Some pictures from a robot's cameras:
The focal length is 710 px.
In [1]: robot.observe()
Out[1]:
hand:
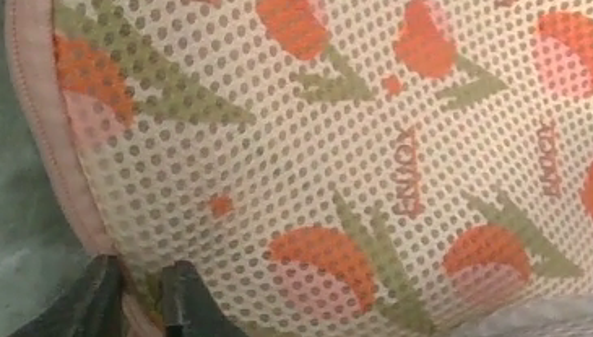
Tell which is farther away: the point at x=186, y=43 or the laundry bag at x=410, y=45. laundry bag at x=410, y=45
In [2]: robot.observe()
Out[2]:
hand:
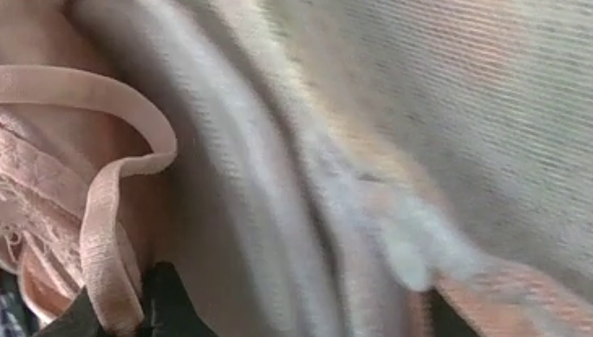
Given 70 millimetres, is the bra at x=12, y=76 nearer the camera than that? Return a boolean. false
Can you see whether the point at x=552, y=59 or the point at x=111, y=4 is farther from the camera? point at x=111, y=4
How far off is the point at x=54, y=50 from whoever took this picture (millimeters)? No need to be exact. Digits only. 143
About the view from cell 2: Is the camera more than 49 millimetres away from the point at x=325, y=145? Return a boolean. true
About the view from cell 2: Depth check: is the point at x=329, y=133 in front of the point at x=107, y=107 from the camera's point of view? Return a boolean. true
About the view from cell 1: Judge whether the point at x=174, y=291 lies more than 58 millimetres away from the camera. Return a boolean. true
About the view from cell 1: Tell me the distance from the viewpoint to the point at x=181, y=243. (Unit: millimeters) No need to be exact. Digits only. 143
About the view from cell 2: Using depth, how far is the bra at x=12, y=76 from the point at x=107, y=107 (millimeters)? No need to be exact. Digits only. 20
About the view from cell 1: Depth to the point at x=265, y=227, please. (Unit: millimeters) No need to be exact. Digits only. 152
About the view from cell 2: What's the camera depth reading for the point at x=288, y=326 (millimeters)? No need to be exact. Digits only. 127
